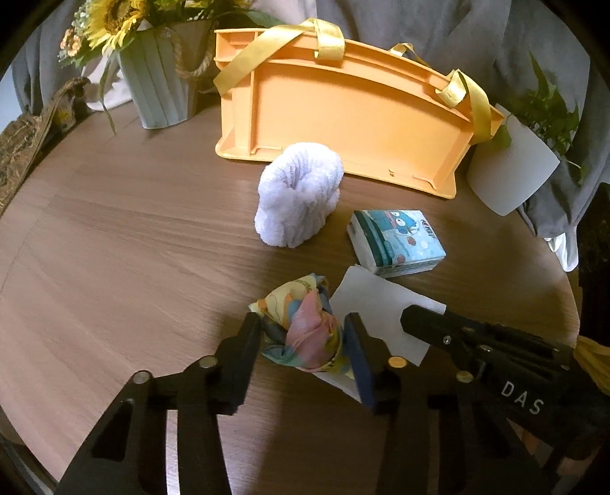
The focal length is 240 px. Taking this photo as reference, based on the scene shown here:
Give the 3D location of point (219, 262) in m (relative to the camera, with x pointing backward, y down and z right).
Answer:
(-0.160, 0.003, -0.059)

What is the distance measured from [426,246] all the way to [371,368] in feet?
0.406

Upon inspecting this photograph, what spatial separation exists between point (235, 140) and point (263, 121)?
1.35 inches

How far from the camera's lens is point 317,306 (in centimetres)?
10.8

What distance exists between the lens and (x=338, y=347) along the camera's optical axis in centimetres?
10.6

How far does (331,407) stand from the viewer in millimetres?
118

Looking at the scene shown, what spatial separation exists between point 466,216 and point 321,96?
230mm

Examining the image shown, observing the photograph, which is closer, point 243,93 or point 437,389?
point 437,389

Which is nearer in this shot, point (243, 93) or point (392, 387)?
point (392, 387)

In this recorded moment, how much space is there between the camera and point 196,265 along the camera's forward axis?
15.5 centimetres

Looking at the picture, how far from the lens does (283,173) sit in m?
0.143

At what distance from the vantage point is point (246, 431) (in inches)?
4.05

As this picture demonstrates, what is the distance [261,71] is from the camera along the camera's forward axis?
0.143 meters

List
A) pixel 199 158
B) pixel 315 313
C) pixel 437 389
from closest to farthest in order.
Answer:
pixel 437 389, pixel 315 313, pixel 199 158

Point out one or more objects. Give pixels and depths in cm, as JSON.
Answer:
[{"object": "patterned cloth", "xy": [305, 327], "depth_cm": 10.2}]

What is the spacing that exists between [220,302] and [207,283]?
17 mm

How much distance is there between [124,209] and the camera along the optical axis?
6.77 inches

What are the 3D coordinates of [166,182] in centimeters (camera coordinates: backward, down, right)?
(-19.7, -7.6, -13.6)
